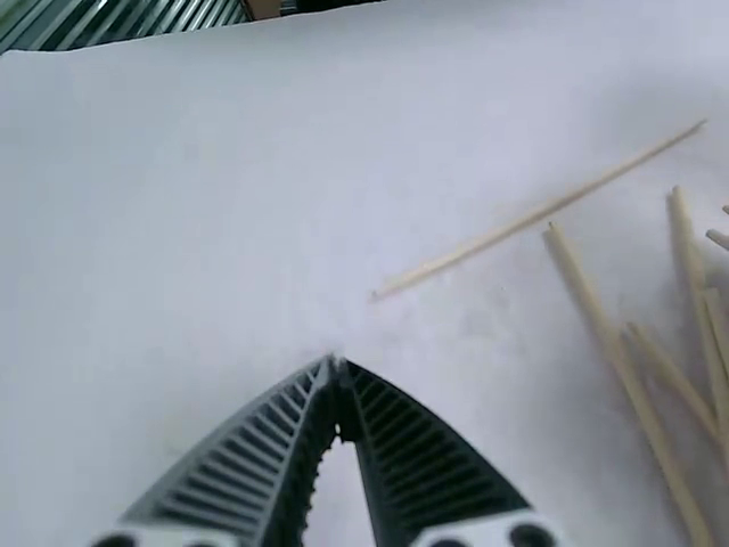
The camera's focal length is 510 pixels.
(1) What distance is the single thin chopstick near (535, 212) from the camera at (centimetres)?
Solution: 24.4 cm.
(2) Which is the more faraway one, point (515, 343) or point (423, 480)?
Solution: It would be point (515, 343).
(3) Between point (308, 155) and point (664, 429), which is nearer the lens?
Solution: That would be point (664, 429).
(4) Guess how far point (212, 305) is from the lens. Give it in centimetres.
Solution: That's 25.4 cm.
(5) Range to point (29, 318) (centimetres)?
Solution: I'd say 27.6 cm.
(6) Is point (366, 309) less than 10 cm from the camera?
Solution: no
